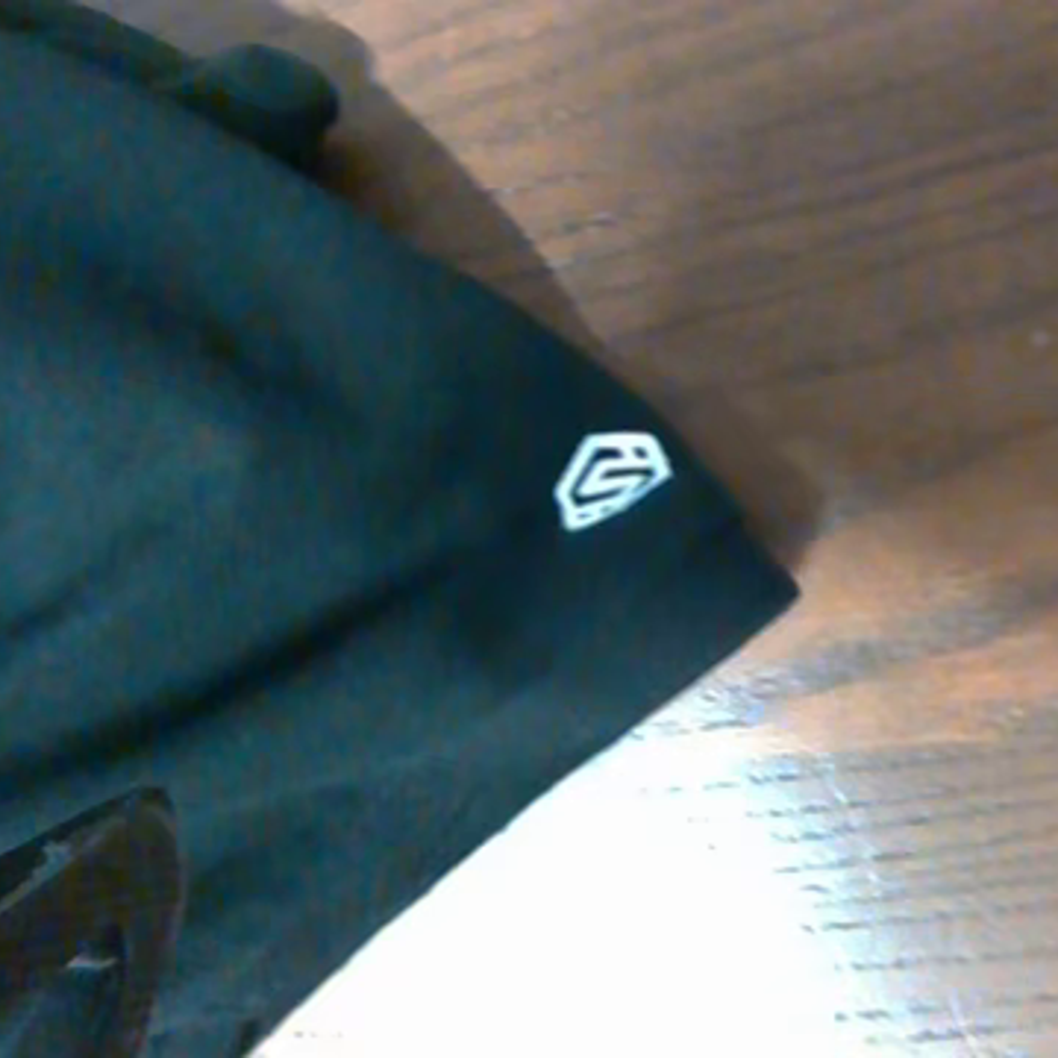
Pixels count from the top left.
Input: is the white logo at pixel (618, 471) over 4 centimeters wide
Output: no
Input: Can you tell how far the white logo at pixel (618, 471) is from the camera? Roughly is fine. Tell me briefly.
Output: 15 centimeters, roughly.
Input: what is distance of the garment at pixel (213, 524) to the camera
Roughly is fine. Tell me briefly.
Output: Roughly 15 centimeters from the viewpoint.
